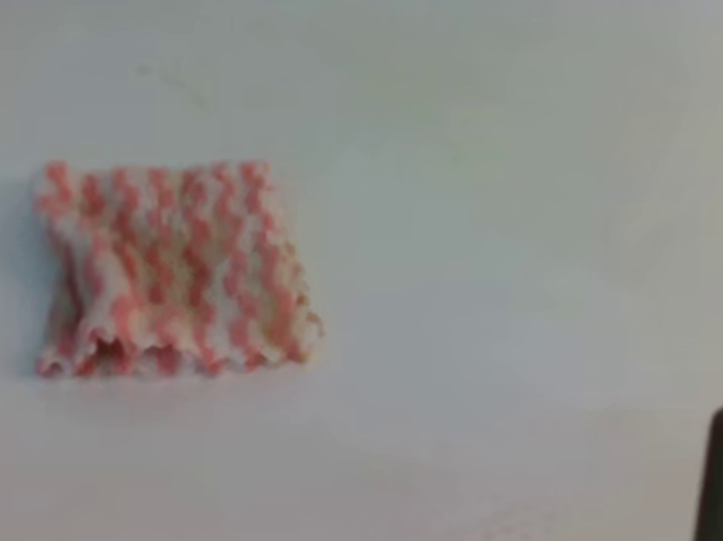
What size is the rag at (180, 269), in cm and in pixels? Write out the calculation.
Actual size ~ 8.8 cm
Endpoints: (62, 270), (303, 268)
Size in pixels = sqrt((303 - 62)**2 + (270 - 268)**2) = 241 px
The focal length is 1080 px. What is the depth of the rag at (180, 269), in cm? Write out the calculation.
Distance = focal length * actual size / size in pixels = 1080 * 8.8 / 241 = 39.4 cm
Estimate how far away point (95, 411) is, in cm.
35.2
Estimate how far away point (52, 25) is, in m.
0.540
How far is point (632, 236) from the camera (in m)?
0.443
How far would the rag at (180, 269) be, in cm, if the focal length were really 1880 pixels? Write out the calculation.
Distance = focal length * actual size / size in pixels = 1880 * 8.8 / 241 = 68.6 cm
